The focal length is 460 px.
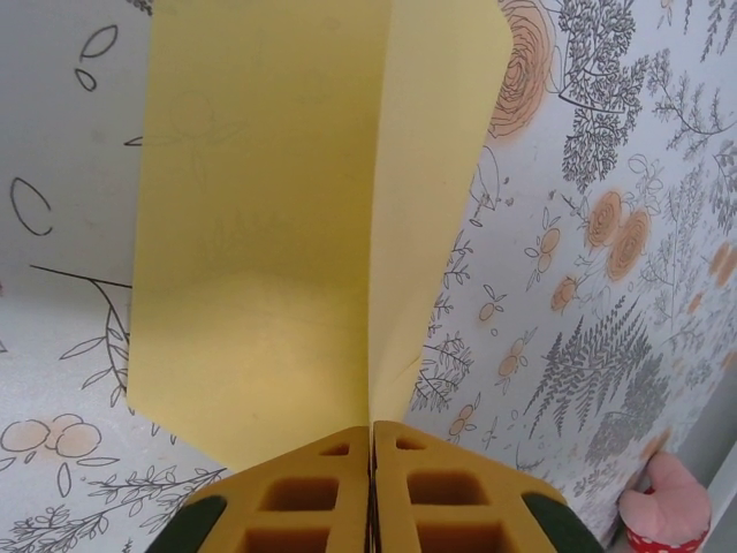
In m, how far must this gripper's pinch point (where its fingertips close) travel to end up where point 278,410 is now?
0.049

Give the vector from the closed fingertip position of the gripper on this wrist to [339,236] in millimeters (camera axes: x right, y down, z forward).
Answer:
(-8, -46, 28)

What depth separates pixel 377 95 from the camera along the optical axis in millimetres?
112

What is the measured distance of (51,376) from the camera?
0.094m

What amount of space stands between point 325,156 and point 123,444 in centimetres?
8.6

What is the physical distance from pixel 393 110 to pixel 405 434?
80mm

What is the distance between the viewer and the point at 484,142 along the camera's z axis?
0.473ft

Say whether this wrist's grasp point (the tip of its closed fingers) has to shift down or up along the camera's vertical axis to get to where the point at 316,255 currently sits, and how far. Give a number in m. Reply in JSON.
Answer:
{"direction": "up", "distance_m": 0.041}

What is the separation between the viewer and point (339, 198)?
0.117 m

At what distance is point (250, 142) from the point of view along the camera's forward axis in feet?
0.324

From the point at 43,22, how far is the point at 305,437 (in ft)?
0.402

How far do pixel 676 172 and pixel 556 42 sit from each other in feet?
0.470

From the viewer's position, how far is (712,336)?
0.442m

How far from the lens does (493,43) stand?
0.130 meters

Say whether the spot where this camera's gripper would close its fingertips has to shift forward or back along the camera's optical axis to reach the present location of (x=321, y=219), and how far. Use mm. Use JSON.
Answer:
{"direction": "forward", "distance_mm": 23}

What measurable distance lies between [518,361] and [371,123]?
14.7 cm

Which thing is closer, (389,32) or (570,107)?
(389,32)

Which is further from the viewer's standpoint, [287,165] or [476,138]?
[476,138]

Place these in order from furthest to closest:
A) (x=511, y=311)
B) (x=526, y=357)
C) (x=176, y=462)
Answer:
(x=526, y=357) > (x=511, y=311) > (x=176, y=462)

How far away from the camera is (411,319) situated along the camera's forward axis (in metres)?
0.155

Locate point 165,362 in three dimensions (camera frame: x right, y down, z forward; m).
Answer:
(-0.047, 0.020, 0.107)

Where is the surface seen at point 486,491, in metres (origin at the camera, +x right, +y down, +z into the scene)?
(0.017, 0.030, 0.064)

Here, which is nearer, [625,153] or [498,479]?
[498,479]

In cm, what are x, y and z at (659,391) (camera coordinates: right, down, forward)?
(26.2, 10.1, 39.7)

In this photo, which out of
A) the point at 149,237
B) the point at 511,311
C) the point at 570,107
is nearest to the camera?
the point at 149,237

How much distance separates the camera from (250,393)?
0.125 metres

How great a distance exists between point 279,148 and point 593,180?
0.490 feet
